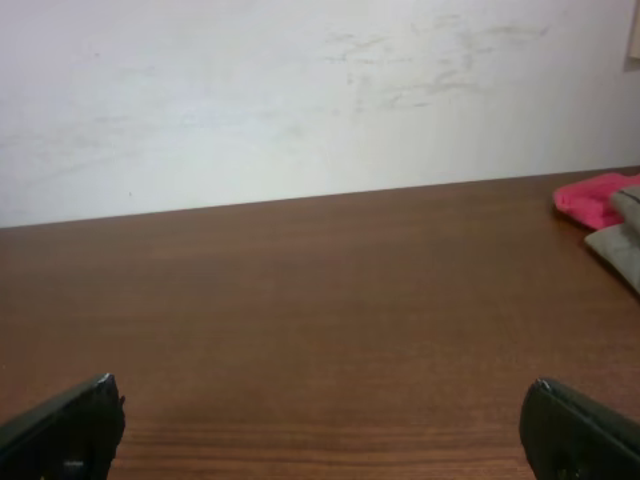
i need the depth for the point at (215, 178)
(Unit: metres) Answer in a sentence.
From the lens, the point at (215, 178) is about 0.635 m away.

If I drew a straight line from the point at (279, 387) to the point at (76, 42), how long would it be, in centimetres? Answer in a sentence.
Taking depth into account, the point at (279, 387) and the point at (76, 42) are 51.7 cm apart.

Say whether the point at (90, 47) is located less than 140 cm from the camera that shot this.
yes

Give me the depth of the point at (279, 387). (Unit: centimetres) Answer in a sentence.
From where the picture was taken, the point at (279, 387) is about 32.7 cm away.

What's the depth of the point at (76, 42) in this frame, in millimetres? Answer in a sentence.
The point at (76, 42) has a depth from the camera of 554 mm.

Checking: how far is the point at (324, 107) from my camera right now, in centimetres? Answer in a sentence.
The point at (324, 107) appears at a camera distance of 57.6 cm.

